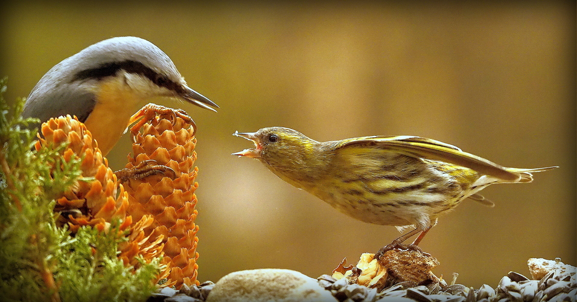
(1) Depth estimate for the nuthatch, please. Give it in centimetres.
Solution: 24.0 cm.
(2) What is the direct line distance between pixel (360, 50) and the siskin at (382, 175)? Give it in centimetres.
Solution: 9.7 cm.
(3) Estimate the camera's range to the siskin. Give it in centimetres.
Solution: 25.5 cm.
(4) Depth-wise, which is further back, pixel (344, 182) or pixel (360, 50)?
Solution: Pixel (360, 50).
